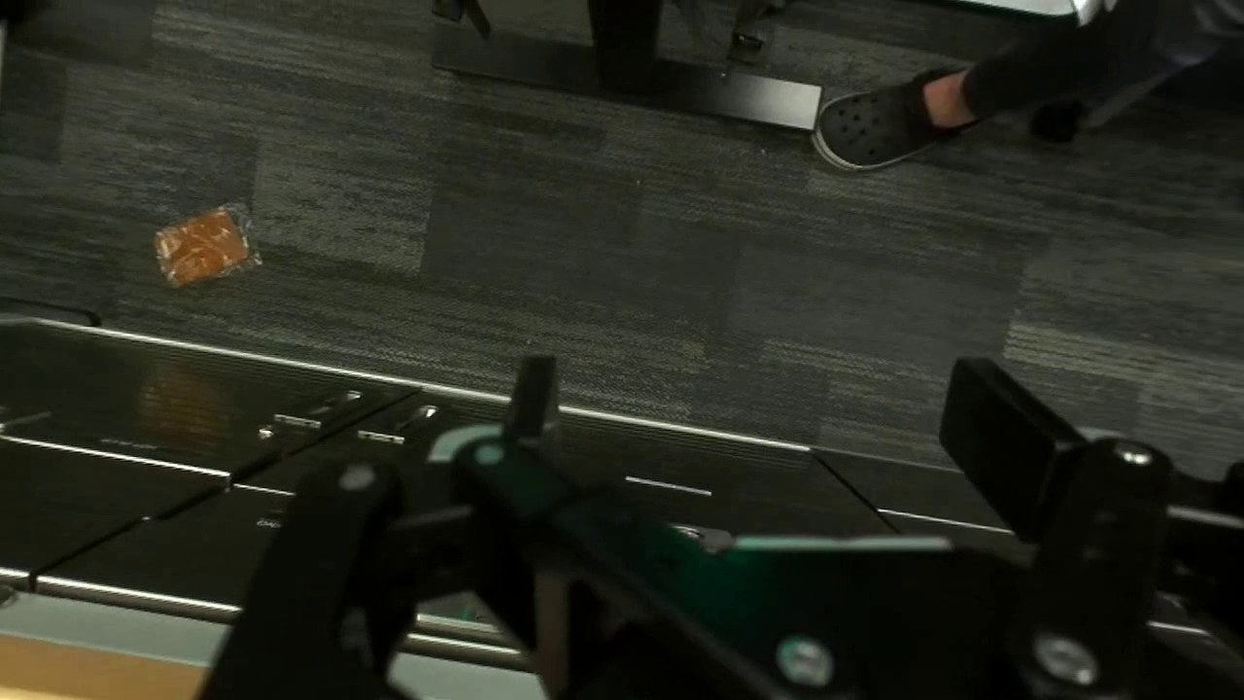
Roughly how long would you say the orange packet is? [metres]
0.18 m
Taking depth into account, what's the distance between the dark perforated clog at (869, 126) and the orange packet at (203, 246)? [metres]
1.24 m
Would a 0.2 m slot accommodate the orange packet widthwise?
Yes
